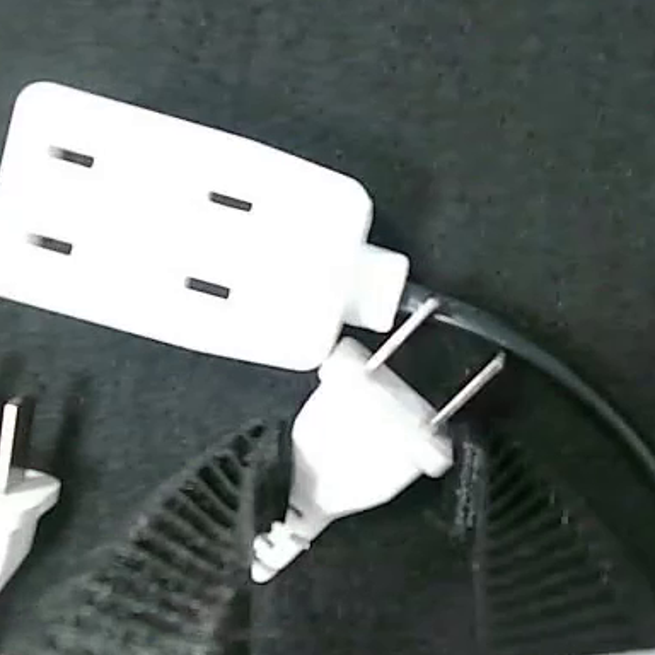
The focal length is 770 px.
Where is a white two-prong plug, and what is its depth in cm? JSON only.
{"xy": [367, 432], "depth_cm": 11.2}
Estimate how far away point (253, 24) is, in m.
0.12
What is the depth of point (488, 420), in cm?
11.7
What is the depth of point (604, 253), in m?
0.11
